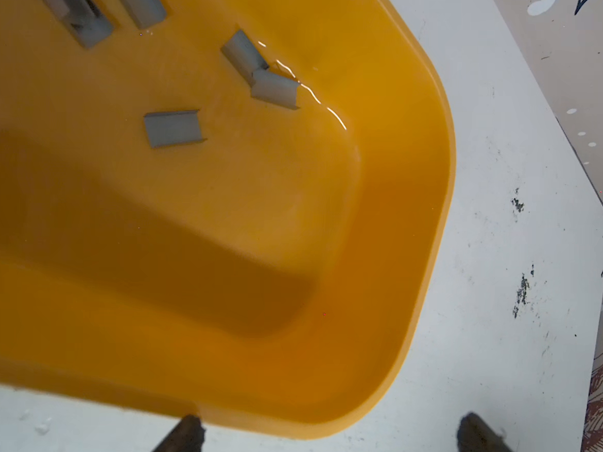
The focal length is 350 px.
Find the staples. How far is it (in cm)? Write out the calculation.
Pixel: (173, 128)
Edge pixels: (146, 131), (198, 124)
Size in the image = sqrt((198 - 146)^2 + (131 - 124)^2) = 52 px
True size ≈ 2.2 cm
Distance = focal length * true size / size in the image = 350 * 2.2 / 52 = 14.8 cm
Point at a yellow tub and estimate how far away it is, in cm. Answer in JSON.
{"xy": [424, 262], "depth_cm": 16.9}
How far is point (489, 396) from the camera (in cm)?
34.1
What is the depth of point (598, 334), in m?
0.598
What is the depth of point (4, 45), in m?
0.122
